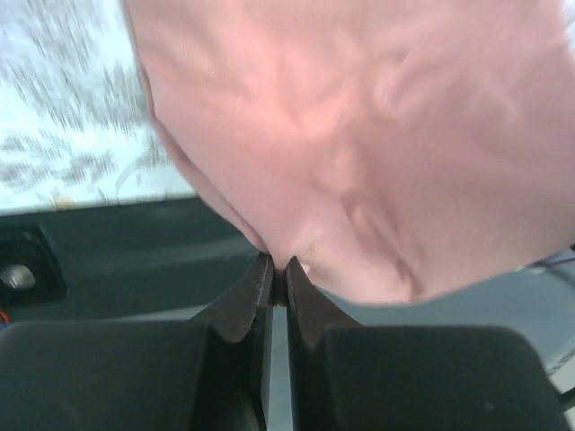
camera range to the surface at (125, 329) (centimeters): 3.3
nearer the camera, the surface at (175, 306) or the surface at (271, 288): surface at (271, 288)
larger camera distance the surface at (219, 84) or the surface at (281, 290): surface at (219, 84)
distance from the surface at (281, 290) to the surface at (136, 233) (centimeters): 16.5
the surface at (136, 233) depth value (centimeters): 25.6
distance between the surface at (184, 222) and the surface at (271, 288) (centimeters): 14.8
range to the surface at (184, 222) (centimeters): 26.1
